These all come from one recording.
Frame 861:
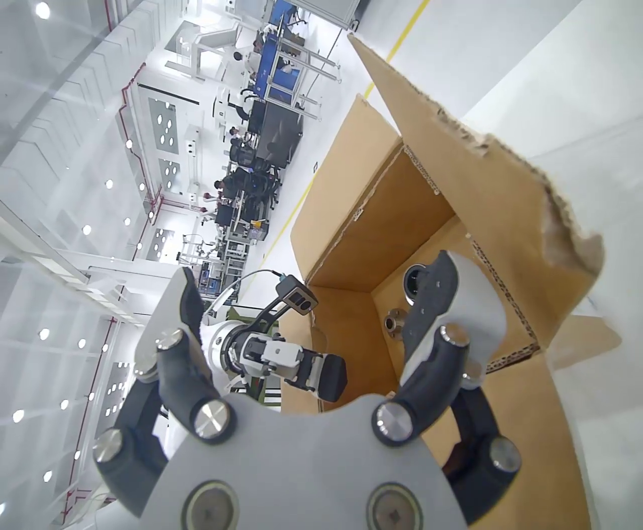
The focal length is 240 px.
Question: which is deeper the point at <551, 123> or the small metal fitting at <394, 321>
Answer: small metal fitting at <394, 321>

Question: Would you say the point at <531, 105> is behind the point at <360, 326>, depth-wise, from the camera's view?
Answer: no

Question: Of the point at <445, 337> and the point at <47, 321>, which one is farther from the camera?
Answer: point at <47, 321>

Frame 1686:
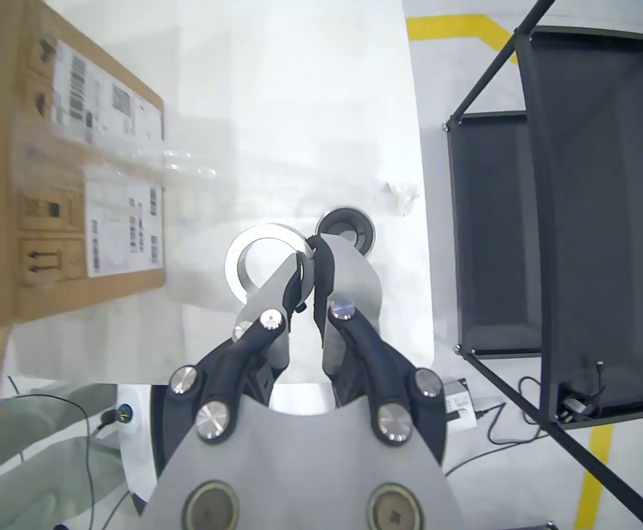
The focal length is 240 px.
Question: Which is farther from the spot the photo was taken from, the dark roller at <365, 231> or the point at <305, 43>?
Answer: point at <305, 43>

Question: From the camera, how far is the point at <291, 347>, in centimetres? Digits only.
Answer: 28.8

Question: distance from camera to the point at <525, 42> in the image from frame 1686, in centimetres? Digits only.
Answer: 41.0

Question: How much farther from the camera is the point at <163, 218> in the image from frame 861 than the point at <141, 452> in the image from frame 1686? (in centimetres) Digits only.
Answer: 508.4

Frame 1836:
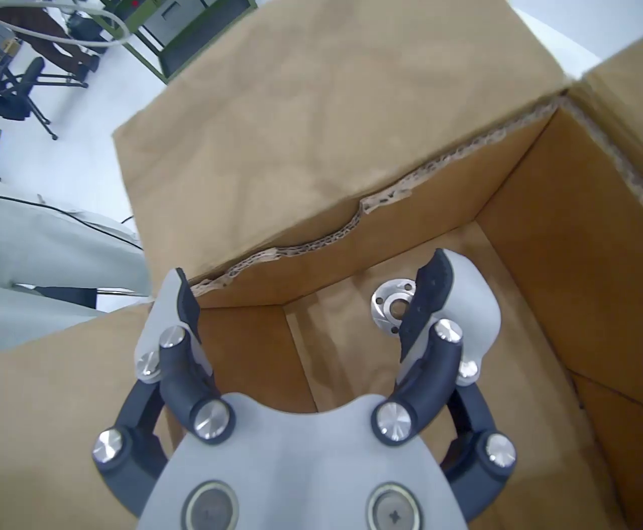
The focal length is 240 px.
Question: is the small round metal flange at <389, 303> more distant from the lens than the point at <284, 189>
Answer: yes

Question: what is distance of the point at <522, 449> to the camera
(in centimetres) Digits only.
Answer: 17.5

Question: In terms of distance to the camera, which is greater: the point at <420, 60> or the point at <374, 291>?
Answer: point at <374, 291>

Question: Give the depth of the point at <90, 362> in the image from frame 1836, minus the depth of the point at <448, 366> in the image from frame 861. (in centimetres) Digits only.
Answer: 7.1

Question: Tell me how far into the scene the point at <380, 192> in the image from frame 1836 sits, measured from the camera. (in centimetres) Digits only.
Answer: 10.8

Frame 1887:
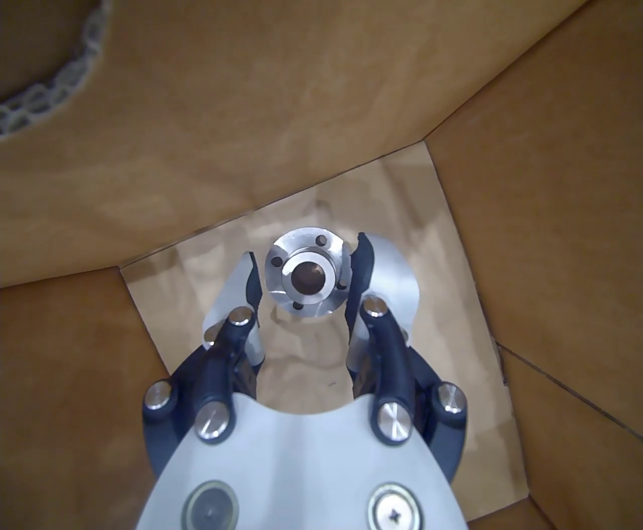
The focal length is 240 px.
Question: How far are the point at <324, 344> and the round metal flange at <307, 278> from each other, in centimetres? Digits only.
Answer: 5.1

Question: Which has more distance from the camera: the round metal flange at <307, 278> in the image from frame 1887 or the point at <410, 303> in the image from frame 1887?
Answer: round metal flange at <307, 278> in the image from frame 1887

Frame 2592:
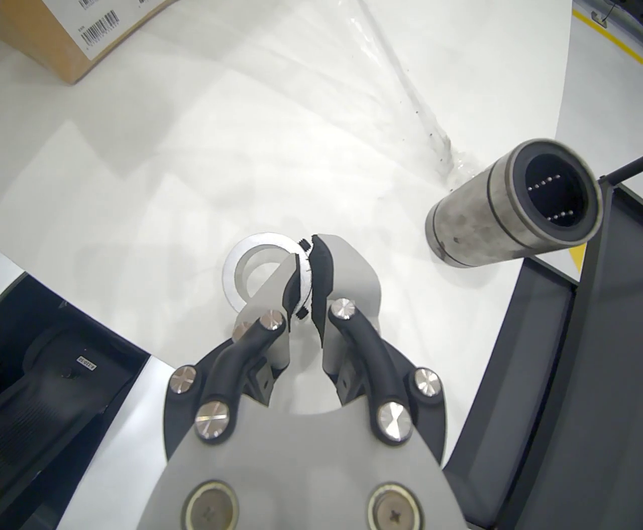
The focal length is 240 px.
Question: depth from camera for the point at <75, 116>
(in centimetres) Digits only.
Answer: 17.1

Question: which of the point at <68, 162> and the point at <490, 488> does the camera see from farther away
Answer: point at <490, 488>

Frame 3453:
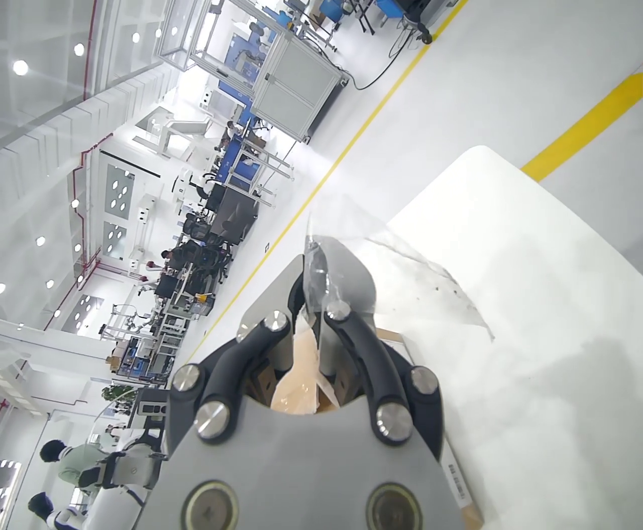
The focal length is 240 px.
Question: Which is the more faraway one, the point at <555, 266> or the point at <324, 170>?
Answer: point at <324, 170>

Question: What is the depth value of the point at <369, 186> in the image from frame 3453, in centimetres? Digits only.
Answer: 169.9

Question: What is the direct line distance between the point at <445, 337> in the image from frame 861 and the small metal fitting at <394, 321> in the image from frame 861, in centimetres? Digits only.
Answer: 38.7

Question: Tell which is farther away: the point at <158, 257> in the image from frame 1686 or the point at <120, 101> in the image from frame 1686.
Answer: point at <158, 257> in the image from frame 1686

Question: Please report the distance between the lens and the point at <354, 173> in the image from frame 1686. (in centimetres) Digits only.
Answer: 26.7

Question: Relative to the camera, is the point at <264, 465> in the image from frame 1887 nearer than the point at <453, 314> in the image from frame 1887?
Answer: yes

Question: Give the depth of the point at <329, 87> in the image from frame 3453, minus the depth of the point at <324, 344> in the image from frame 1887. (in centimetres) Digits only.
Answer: 249.3

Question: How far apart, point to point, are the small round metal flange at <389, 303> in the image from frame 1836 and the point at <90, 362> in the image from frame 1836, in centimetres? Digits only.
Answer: 22.2

